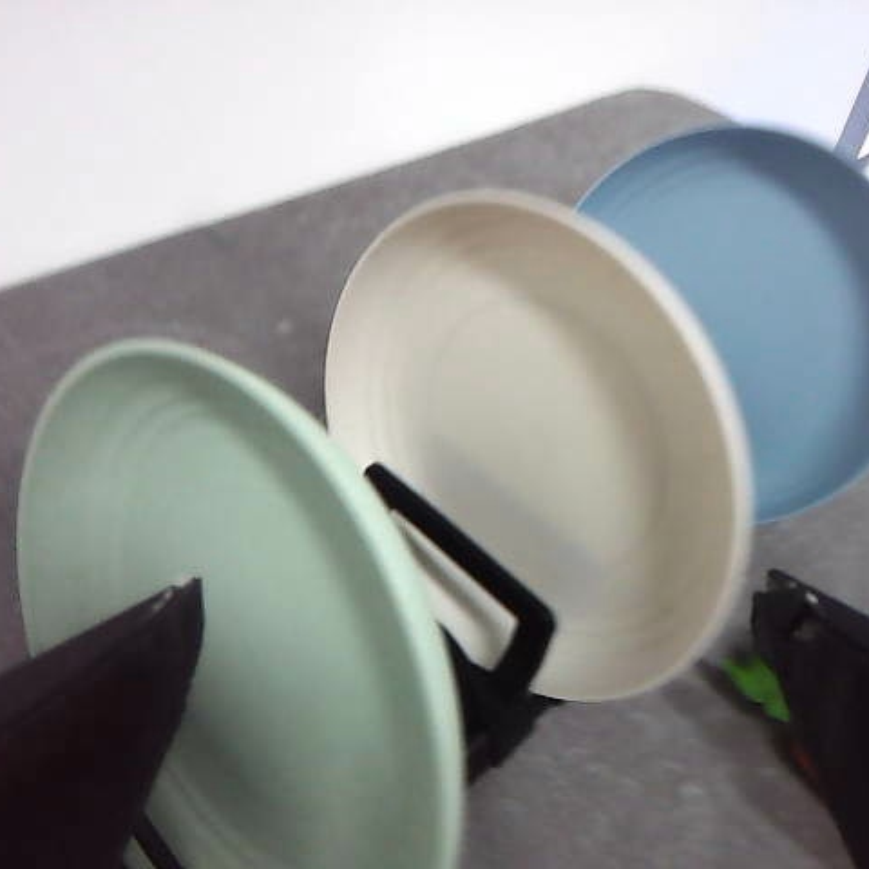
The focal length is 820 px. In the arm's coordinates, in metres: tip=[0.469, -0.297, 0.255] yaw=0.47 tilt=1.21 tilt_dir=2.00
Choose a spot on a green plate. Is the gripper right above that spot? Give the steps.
Green plate: at (171, 469)
Where the gripper would land: (444, 858)
Error right in the picture ≈ -0.093 m
Error up in the picture ≈ 0.111 m
Picture right, in the arm's axes = (cos(yaw), sin(yaw)) = (cos(0.47), sin(0.47)) = (0.892, 0.453)
Picture up, in the arm's axes = (-sin(yaw), cos(yaw)) = (-0.453, 0.892)
Move = error right * picture right + error up * picture up = -0.093 * (0.892, 0.453) + 0.111 * (-0.453, 0.892) = (-0.133, 0.057) m
Goal = tip + move = (0.469, -0.297) + (-0.133, 0.057) = (0.336, -0.240) m
Distance to move = sqrt((-0.133)^2 + 0.057^2) = 0.145 m
Lined up (within 0.02 m)? 0.145 >= 0.02, so no
